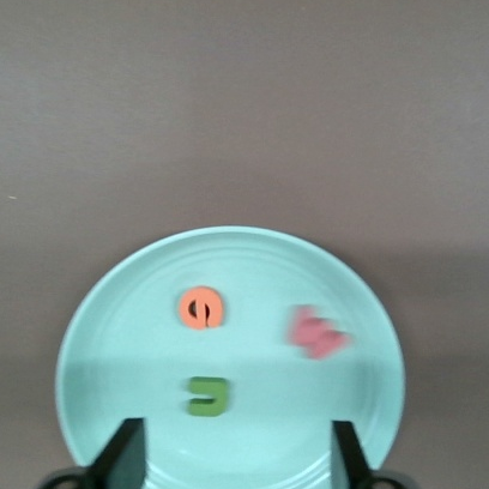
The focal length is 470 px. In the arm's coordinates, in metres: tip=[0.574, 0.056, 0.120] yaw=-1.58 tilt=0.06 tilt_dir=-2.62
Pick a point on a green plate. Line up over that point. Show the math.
Green plate: pixel (125, 344)
Going straight down, the gripper lands at: (245, 340)
Gap right in the image ≈ -0.072 m
Gap up in the image ≈ 0.000 m
Image right, in the arm's axes = (cos(yaw), sin(yaw)) = (cos(-1.58), sin(-1.58)) = (-0.009, -1.000)
Image up, in the arm's axes = (-sin(yaw), cos(yaw)) = (1.000, -0.009)
Move = gap right × image right + gap up × image up = -0.072 × (-0.009, -1.000) + 0.000 × (1.000, -0.009) = (0.001, 0.072) m
Goal = tip + move = (0.574, 0.056) + (0.001, 0.072) = (0.575, 0.128) m
Distance to move = √(0.001² + 0.072²) = 0.072 m
Lined up before moving (within 0.02 m)? 0.072 ≥ 0.02, so no
